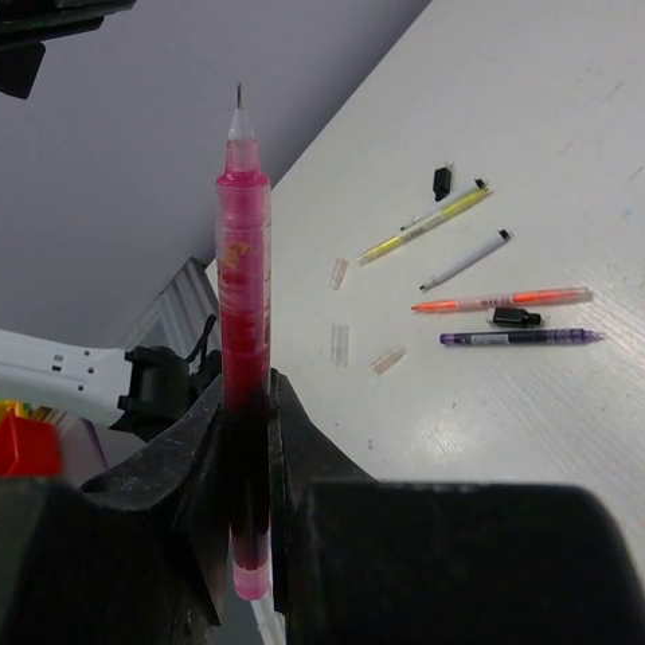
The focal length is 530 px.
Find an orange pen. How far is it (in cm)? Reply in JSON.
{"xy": [570, 294], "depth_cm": 39.2}
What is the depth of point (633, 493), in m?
0.32
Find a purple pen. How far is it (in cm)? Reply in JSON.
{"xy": [527, 336], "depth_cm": 39.9}
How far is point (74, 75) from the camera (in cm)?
59.7
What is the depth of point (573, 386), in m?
0.37
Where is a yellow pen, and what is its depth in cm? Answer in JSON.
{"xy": [480, 191], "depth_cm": 47.8}
